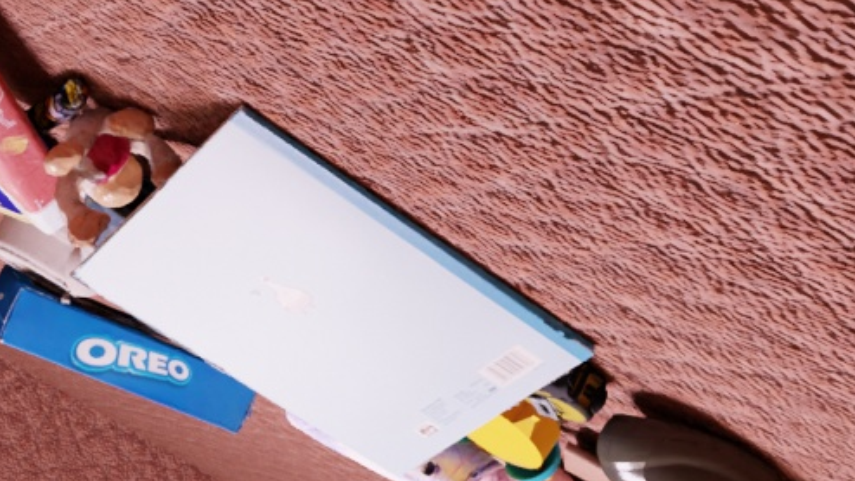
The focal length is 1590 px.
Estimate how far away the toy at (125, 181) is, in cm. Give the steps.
Edge pixels: (57, 205), (154, 118)
Actual size ≈ 7.9 cm
Apparent size = sqrt((154 - 57)^2 + (205 - 118)^2) = 130 px
Depth = focal length * actual size / apparent size = 1590 * 7.9 / 130 = 96.6 cm
